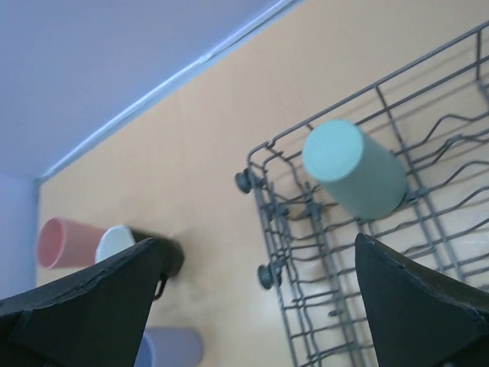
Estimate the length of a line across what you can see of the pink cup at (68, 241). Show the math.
Real size ≈ 7.5 cm
Edge pixels: (62, 266), (75, 220)
Apparent size = √((75 - 62)² + (266 - 220)²) = 48 px
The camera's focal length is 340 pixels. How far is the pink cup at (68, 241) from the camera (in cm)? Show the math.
Distance from the camera = focal length × real size / apparent size = 340 × 7.5 / 48 = 53.1 cm
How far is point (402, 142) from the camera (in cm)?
40.4
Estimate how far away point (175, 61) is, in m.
0.64
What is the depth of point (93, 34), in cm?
54.7
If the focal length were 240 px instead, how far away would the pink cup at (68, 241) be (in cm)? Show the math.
Distance from the camera = focal length × real size / apparent size = 240 × 7.5 / 48 = 37.5 cm
